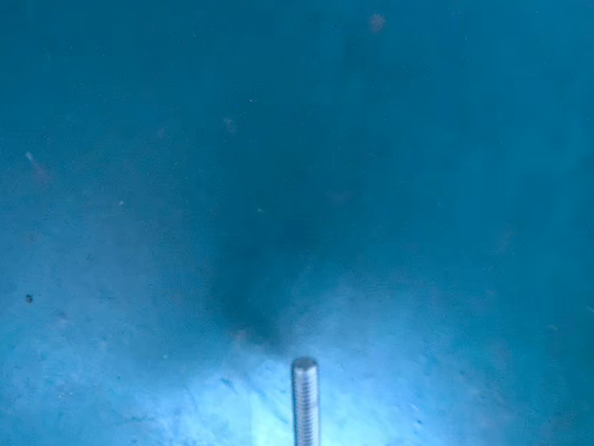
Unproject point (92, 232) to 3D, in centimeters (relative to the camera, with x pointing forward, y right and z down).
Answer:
(13.6, -5.6, 0.2)

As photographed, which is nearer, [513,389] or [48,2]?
[48,2]

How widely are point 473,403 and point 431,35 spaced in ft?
0.349

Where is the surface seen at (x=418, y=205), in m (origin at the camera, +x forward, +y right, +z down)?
(0.145, 0.037, -0.005)

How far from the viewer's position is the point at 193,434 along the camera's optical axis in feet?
0.472

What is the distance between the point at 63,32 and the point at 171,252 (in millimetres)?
61

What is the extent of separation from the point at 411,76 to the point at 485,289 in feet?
0.214

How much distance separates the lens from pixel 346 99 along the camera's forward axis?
14.0cm

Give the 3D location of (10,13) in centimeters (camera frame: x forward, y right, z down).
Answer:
(13.0, -7.4, -5.1)

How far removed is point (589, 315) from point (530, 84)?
0.235 ft

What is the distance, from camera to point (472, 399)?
152 mm

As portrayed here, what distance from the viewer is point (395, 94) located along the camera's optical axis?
0.463 feet

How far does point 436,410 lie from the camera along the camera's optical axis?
0.151m

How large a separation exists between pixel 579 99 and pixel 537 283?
0.055 meters

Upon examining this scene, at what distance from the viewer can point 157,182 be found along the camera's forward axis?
0.137m

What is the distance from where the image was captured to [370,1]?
0.138 meters

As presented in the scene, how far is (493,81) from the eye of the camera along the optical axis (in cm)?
14.4

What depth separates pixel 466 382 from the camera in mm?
151

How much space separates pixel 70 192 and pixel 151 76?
37 mm
